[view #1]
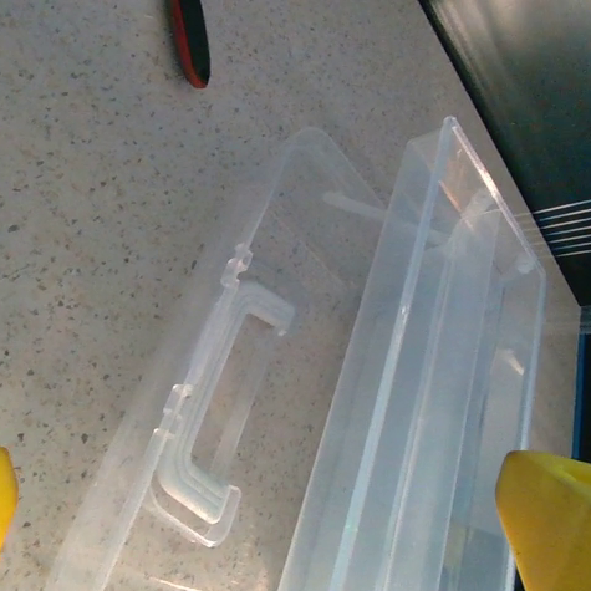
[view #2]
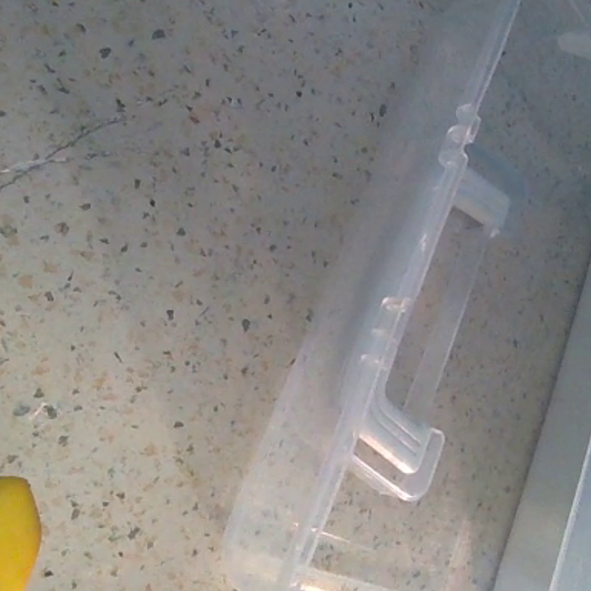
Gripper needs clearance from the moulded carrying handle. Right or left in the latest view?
left
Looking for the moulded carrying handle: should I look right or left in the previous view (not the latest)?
left
